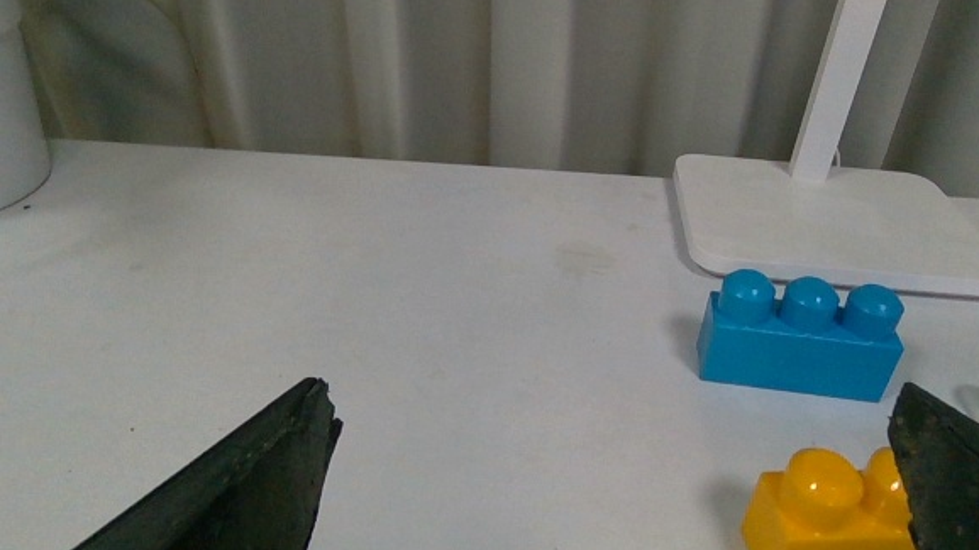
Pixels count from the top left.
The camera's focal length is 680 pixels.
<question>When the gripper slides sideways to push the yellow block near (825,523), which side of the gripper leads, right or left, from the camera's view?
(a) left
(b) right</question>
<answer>b</answer>
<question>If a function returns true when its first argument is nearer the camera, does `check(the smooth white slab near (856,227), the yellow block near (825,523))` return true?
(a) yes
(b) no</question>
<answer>b</answer>
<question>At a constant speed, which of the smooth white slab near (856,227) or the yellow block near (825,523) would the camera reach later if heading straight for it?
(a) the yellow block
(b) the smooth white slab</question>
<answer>b</answer>
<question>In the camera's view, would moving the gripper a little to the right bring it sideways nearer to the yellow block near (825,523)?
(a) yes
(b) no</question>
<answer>a</answer>
